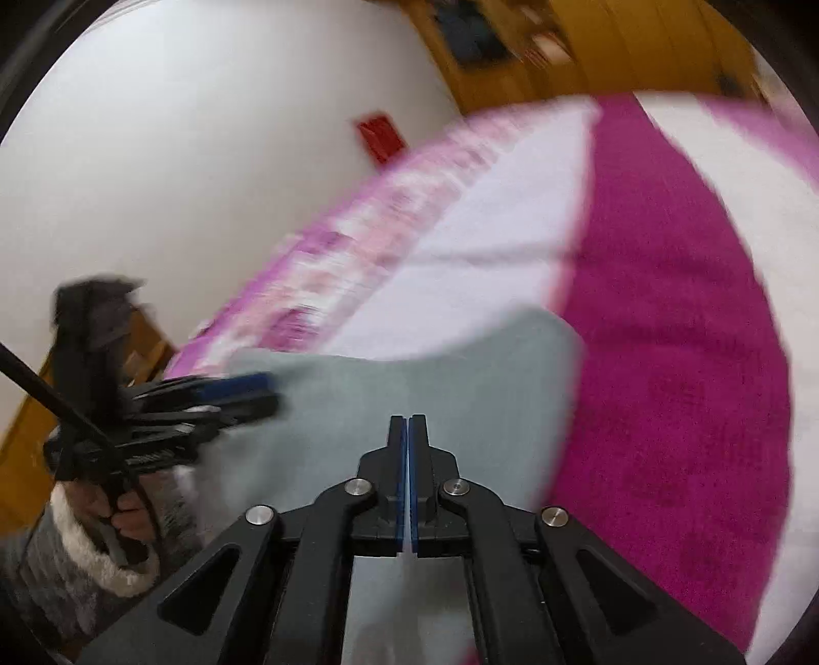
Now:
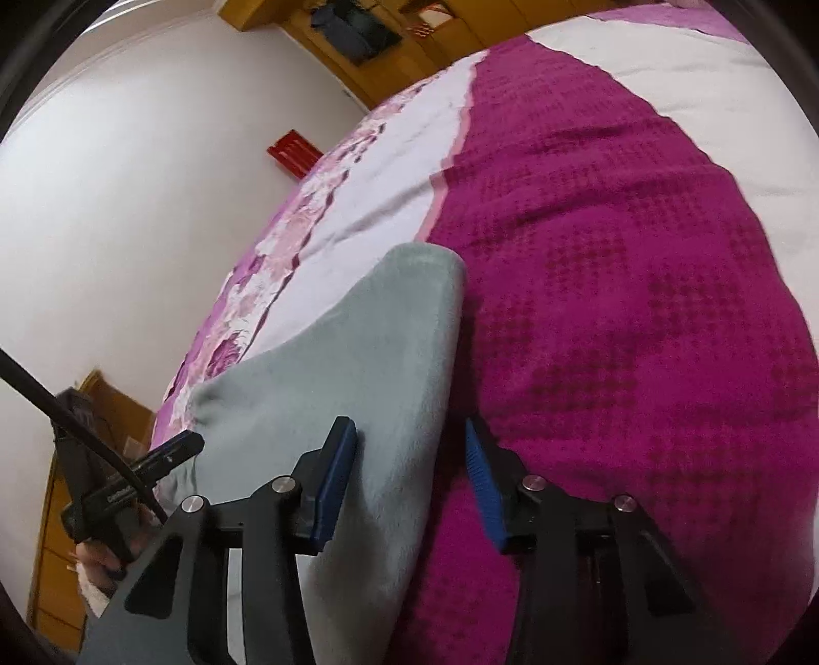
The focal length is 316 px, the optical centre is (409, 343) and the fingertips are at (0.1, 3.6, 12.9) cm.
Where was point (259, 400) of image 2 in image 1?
[355, 404]
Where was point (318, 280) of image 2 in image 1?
[424, 297]
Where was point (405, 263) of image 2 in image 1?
[536, 329]
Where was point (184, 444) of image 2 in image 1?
[260, 406]
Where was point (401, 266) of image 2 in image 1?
[532, 331]
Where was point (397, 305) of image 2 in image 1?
[524, 370]
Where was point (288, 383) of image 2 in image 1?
[397, 400]
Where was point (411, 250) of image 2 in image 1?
[543, 319]
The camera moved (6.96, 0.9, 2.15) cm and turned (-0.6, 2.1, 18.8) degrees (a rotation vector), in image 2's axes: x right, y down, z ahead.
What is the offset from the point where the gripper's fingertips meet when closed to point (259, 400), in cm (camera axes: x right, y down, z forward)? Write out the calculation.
Same point in image 1: (355, 404)
Lens distortion: too large to triangulate
Depth ≈ 19.2 cm
Right of the camera ≈ -10.0 cm
Down from the camera ≈ 3.8 cm
Offset = (right, down, depth) - fingertips = (-10.0, 3.8, 19.2) - (0.1, 3.6, 12.9) = (-10.1, 0.2, 6.3) cm
Would the fingertips close on that exact spot? no
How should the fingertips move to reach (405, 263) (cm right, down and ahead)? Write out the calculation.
Same point in image 1: (536, 329)
Lens distortion: too large to triangulate
Depth ≈ 14.0 cm
Right of the camera ≈ -0.2 cm
Down from the camera ≈ -3.7 cm
Offset = (right, down, depth) - fingertips = (-0.2, -3.7, 14.0) - (0.1, 3.6, 12.9) = (-0.3, -7.3, 1.1) cm
Would the fingertips close on that exact spot? no
